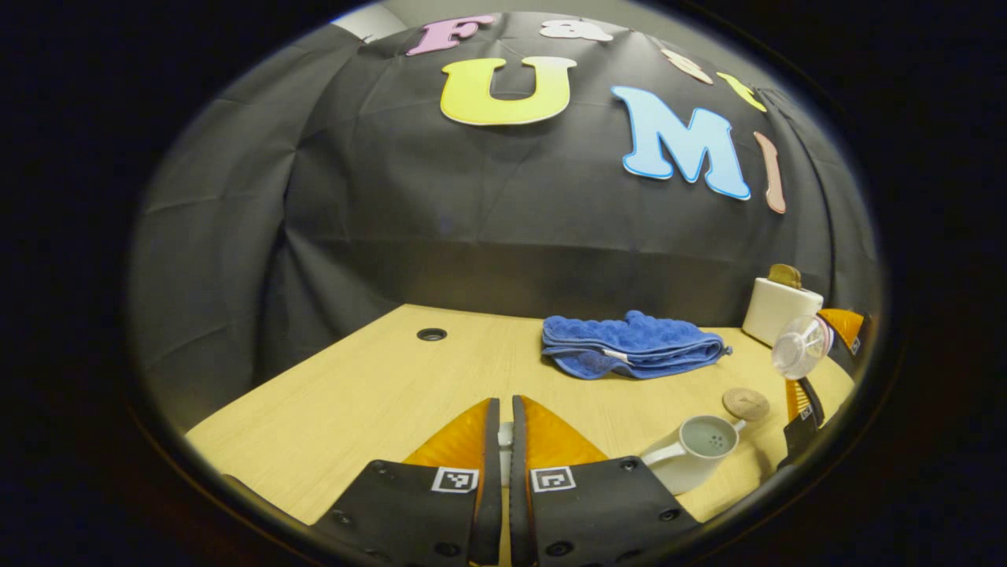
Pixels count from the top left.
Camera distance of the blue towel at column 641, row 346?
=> Its depth is about 37.4 cm.
